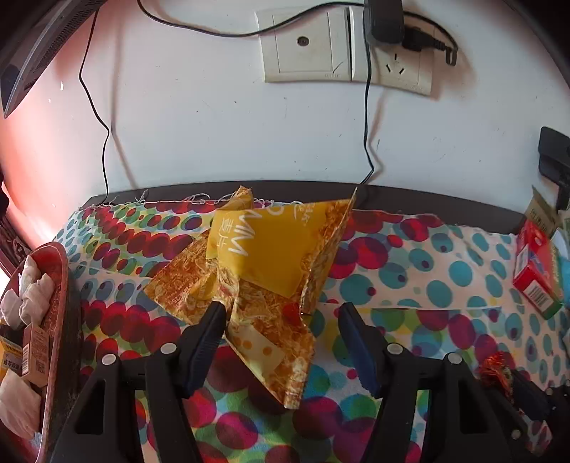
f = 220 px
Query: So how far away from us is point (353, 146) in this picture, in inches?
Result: ~8.4 inches
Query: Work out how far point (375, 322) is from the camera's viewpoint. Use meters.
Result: ~0.129 meters
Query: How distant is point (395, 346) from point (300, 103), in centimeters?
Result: ~22.2 centimeters
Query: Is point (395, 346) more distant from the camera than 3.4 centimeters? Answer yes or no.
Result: yes
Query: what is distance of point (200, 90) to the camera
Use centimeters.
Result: ~18.8 centimeters
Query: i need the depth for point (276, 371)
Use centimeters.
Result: ~8.9 centimeters
